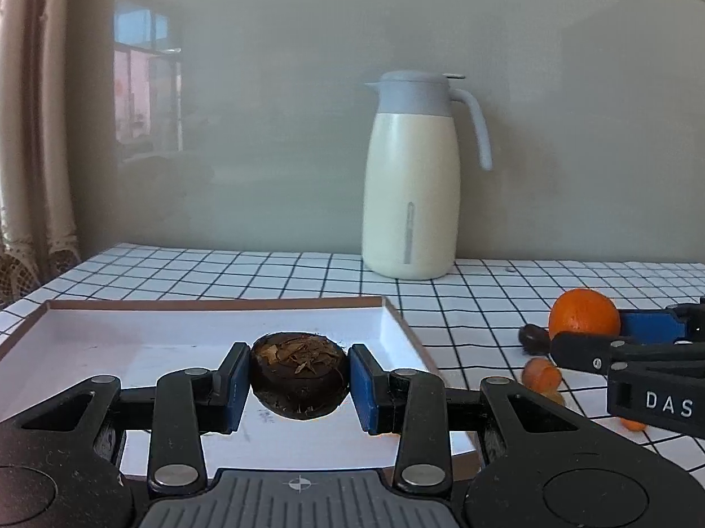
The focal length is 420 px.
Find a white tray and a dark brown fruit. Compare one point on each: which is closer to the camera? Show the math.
White tray: at (67, 342), depth ≈ 36.1 cm
Dark brown fruit: at (299, 373), depth ≈ 13.4 cm
Depths: 13.4 < 36.1
Closer: dark brown fruit
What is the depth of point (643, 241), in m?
0.578
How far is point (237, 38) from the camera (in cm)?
60.4
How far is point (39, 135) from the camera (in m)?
0.604
